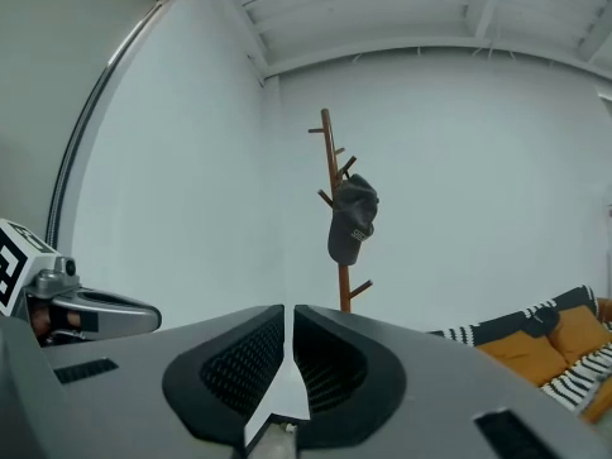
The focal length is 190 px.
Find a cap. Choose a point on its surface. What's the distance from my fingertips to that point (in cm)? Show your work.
Where the fingertips would meet: pixel (280, 297), depth ~ 10.7 cm
Cap: pixel (357, 200), depth ~ 50.5 cm
Ahead = object depth - fingertip depth = 50.5 - 10.7 = 39.8 cm
Right of the fingertips ~ 18.3 cm
Down from the fingertips ~ -7.3 cm
Total distance = sqrt(ahead**2 + right**2 + down**2) = sqrt(39.8**2 + 18.3**2 + (-7.3)**2) = 44.4 cm
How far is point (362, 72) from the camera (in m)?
1.277
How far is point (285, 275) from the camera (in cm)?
114.5
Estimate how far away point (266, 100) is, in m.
1.411
